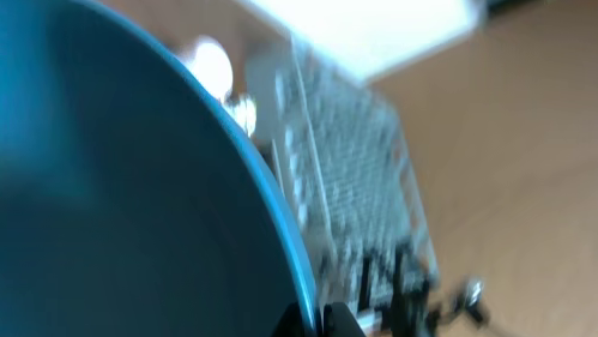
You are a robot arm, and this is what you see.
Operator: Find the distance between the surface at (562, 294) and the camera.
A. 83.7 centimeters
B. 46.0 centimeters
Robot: A
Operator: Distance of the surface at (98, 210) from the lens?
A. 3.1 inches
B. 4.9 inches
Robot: B
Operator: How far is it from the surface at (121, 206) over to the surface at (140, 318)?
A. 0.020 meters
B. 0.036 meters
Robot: B
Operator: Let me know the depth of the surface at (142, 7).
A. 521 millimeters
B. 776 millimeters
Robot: A
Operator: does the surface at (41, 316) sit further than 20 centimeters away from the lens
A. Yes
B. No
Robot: B
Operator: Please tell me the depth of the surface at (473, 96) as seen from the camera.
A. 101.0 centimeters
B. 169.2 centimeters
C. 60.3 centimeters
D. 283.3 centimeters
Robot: A
